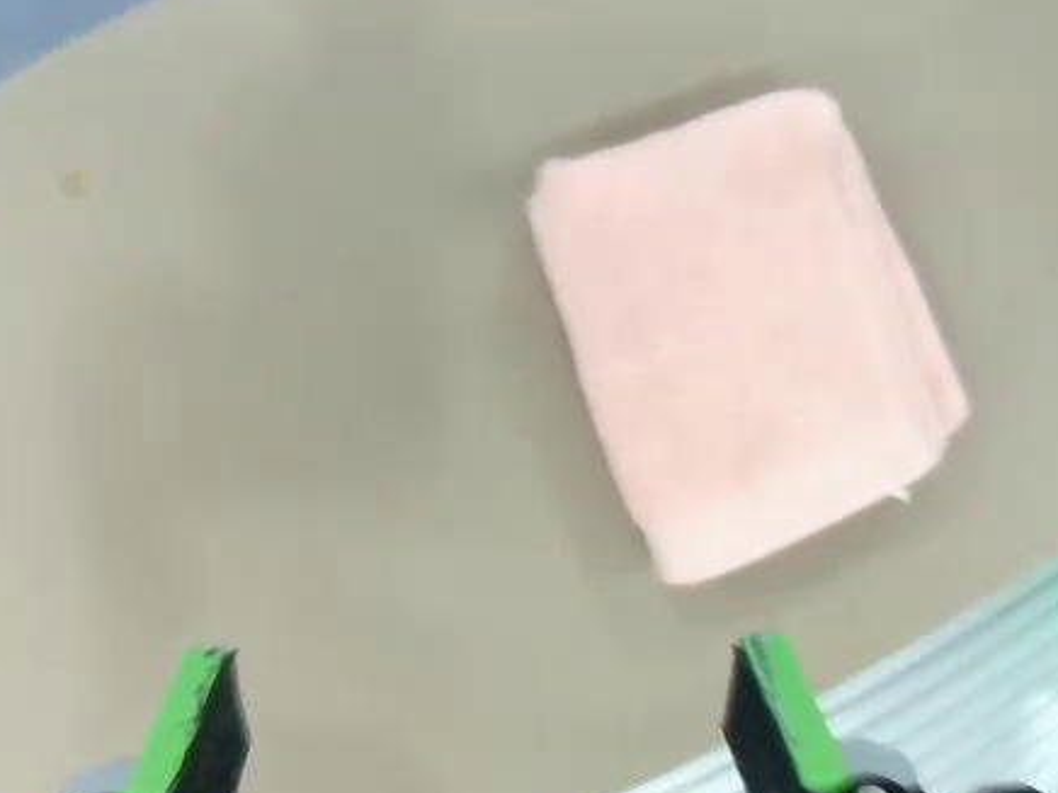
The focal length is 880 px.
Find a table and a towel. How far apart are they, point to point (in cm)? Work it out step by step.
Table: at (200, 377), depth ≈ 51.0 cm
Towel: at (746, 328), depth ≈ 46.7 cm
Gap across the image ≈ 31.5 cm
Depth gap = 51.0 − 46.7 = 4.3 cm
Distance = √(gap across the image² + depth gap²) = √(31.5² + 4.3²) = 31.8 cm
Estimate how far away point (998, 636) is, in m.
0.68
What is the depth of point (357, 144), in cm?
51.8
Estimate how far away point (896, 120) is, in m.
0.54
